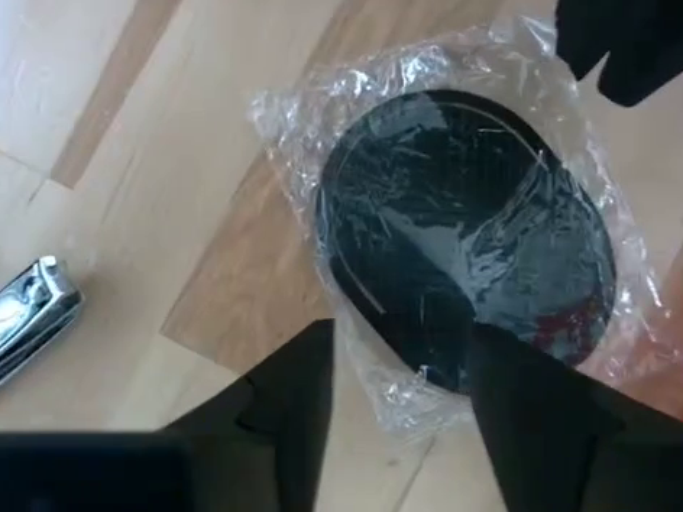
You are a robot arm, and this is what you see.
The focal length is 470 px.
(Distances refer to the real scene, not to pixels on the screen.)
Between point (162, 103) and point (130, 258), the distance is 4.9 cm.
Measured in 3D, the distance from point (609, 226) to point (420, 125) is 6.9 cm.
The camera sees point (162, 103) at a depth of 14.6 cm.
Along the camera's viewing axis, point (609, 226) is 14.6 cm out.
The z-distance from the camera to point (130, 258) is 14.3 cm.
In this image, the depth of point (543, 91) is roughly 14.8 cm.
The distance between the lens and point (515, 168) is 14.1 cm.
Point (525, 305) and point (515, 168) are 4.2 cm apart.
